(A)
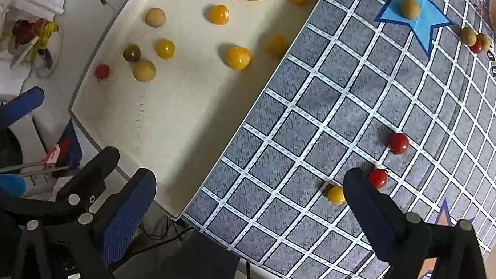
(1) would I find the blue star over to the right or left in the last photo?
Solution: Right
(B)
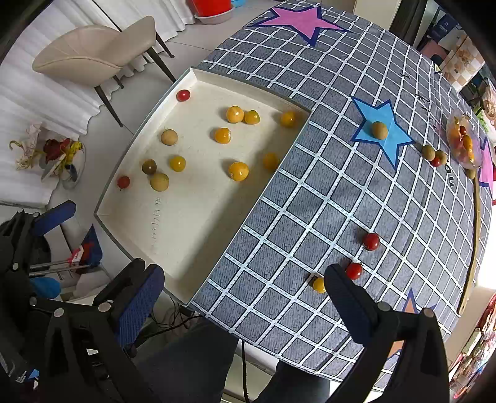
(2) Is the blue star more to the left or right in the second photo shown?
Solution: Right
